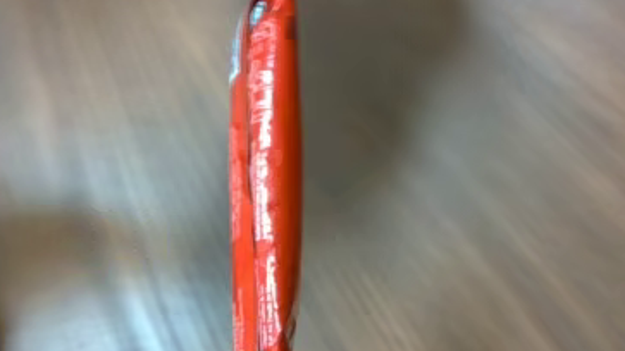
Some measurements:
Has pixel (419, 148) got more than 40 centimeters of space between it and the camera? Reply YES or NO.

NO

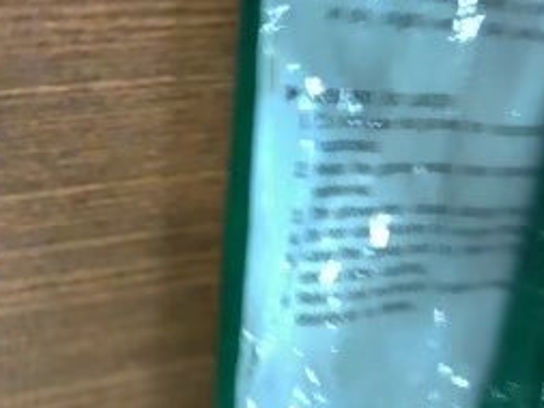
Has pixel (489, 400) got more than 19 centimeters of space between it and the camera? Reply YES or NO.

NO

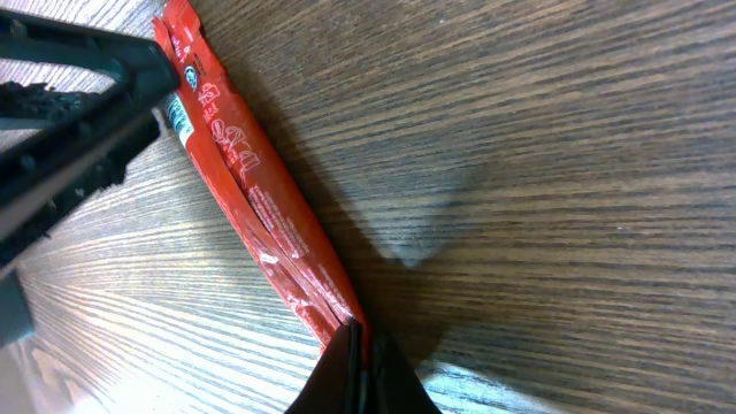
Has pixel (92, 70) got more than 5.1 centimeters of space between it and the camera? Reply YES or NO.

YES

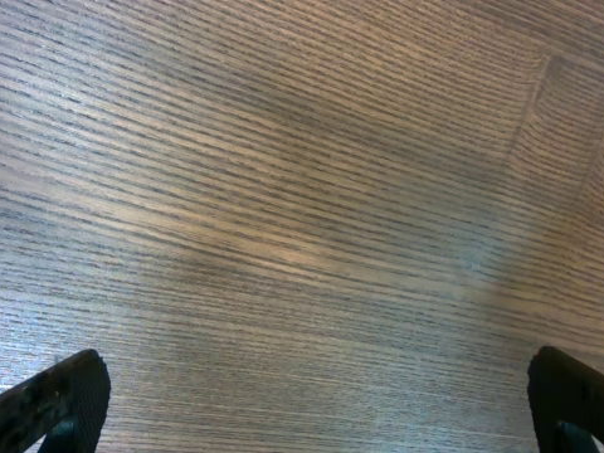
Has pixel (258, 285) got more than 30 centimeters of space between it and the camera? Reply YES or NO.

NO

